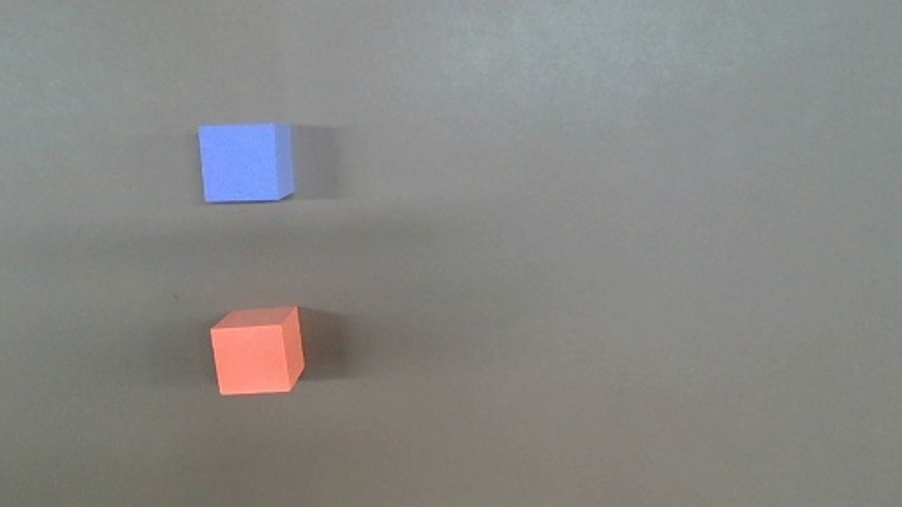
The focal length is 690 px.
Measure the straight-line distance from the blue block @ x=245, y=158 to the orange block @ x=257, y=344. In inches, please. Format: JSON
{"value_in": 6.1}
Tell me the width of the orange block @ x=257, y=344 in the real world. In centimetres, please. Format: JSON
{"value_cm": 7.4}
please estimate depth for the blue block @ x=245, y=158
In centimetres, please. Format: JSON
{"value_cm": 54.1}
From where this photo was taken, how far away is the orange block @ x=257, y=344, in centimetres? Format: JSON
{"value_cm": 58.0}
